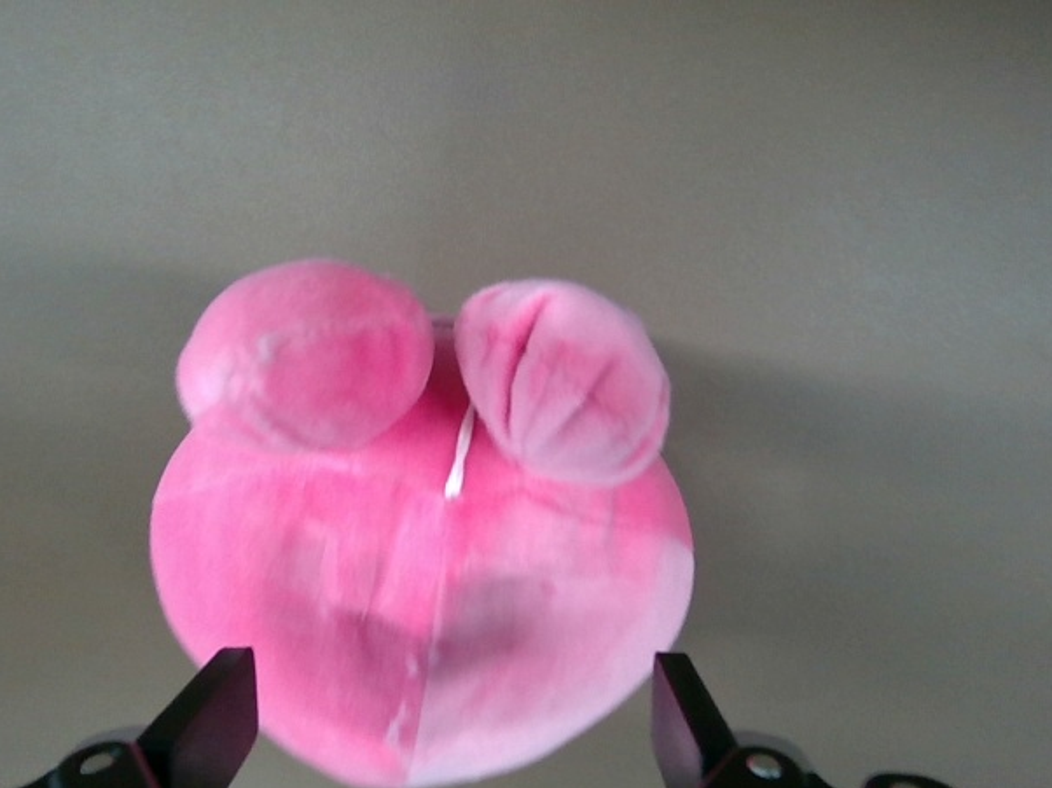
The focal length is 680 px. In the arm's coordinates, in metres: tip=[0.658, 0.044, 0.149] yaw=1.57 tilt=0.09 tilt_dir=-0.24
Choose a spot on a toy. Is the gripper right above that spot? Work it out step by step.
Toy: at (415, 505)
Spot straight below the gripper: (464, 644)
Gap right in the image ~ -0.011 m
Gap up in the image ~ 0.038 m
Image right, in the arm's axes = (cos(yaw), sin(yaw)) = (cos(1.57), sin(1.57)) = (0.001, 1.000)
Image up, in the arm's axes = (-sin(yaw), cos(yaw)) = (-1.000, 0.001)
Move = gap right * image right + gap up * image up = -0.011 * (0.001, 1.000) + 0.038 * (-1.000, 0.001) = (-0.038, -0.011) m
New position = tip + move = (0.658, 0.044) + (-0.038, -0.011) = (0.620, 0.033) m
Length of the move = sqrt((-0.038)**2 + (-0.011)**2) = 0.040 m
Lined up (within 0.02 m)? 0.040 >= 0.02, so no
